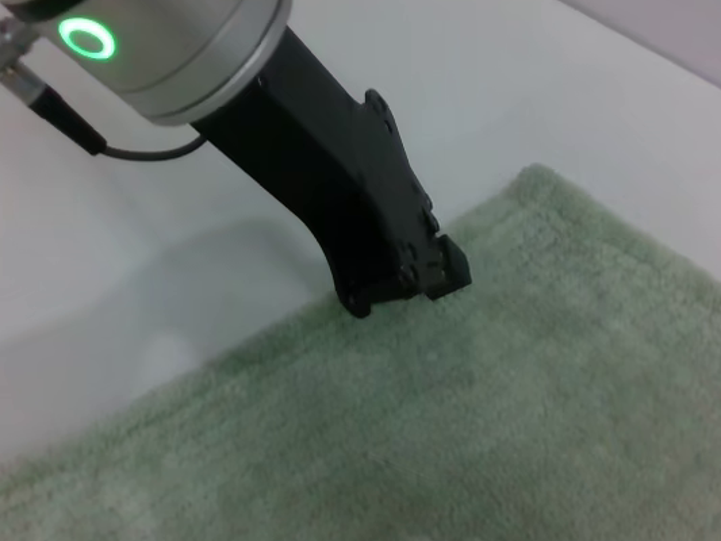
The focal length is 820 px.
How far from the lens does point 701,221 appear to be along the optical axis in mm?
387

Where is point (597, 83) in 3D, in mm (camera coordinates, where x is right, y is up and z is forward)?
(136, 108, 472)

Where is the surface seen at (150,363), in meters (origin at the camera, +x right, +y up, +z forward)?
(-0.085, -0.037, 0.332)

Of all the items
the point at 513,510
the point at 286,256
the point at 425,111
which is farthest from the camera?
the point at 425,111

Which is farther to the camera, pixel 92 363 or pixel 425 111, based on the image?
pixel 425 111

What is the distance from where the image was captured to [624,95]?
0.464 meters

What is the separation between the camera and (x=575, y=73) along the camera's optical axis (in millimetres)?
481

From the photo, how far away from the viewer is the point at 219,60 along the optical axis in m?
0.217

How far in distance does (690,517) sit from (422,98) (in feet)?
0.884

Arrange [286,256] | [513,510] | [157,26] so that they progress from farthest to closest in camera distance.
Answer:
[286,256] → [513,510] → [157,26]

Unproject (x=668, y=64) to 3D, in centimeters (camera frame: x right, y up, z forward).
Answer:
(18.1, 12.1, 48.5)

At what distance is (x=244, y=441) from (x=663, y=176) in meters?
0.249

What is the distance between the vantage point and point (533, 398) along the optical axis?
1.032 feet

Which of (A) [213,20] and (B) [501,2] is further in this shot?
(B) [501,2]

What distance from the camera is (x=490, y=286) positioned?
1.162 ft

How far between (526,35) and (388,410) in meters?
0.298

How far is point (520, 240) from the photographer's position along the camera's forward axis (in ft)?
1.220

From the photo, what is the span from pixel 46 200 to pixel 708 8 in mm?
370

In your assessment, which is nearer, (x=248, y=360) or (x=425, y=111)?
(x=248, y=360)

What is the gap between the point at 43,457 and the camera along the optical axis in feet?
0.975

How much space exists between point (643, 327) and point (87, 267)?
242mm

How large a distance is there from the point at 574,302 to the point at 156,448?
0.178 meters

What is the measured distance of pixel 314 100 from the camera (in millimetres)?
257
